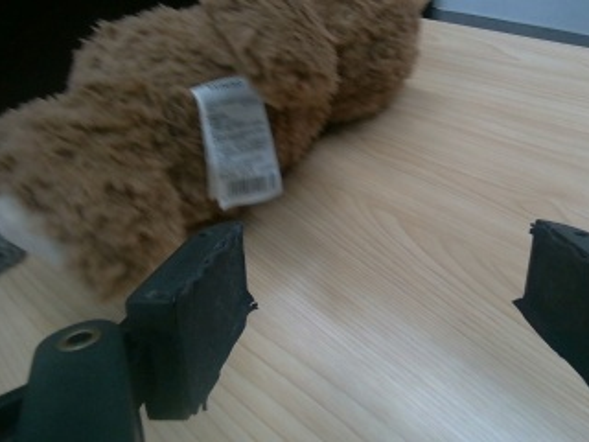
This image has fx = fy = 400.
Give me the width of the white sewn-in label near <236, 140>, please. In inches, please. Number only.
1.4
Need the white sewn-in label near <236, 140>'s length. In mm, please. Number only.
66
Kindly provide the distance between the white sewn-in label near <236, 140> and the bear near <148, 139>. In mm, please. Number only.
42
